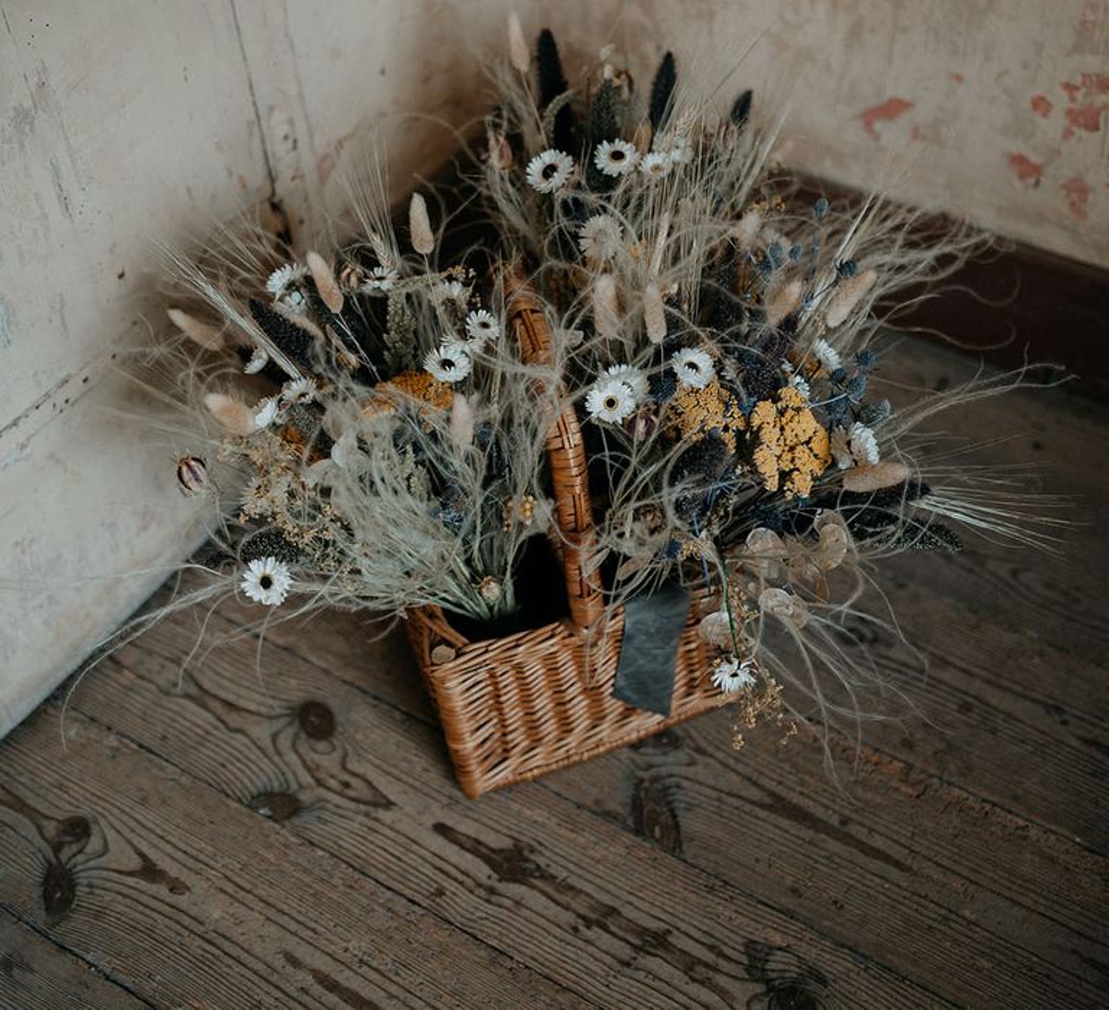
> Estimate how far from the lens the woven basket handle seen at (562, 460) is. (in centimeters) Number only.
119.6
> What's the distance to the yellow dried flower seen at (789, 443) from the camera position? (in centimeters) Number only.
123.0
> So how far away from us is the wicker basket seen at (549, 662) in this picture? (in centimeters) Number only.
131.8
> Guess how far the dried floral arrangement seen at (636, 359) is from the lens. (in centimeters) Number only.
128.3
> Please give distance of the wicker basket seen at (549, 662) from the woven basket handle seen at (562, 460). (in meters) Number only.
0.189
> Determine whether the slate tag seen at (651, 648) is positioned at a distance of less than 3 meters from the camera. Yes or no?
Yes.
